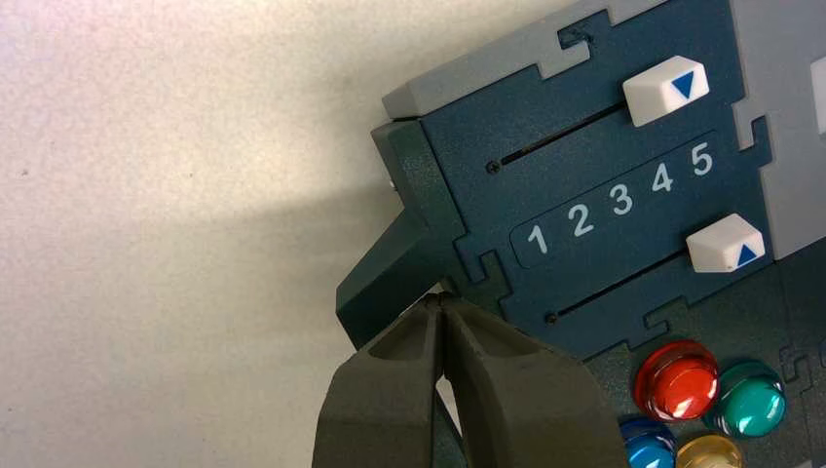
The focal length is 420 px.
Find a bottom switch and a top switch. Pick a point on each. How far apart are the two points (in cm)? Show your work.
Bottom switch: pixel (727, 246), depth ≈ 12.6 cm
Top switch: pixel (672, 83), depth ≈ 10.7 cm
Gap across the image ≈ 5.1 cm
Depth gap = 12.6 - 10.7 = 1.9 cm
Straight-line distance = √(gap across the image² + depth gap²) = √(5.1² + 1.9²) = 5.4 cm
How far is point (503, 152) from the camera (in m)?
0.120
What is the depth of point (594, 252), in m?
0.134
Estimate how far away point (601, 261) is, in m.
0.135
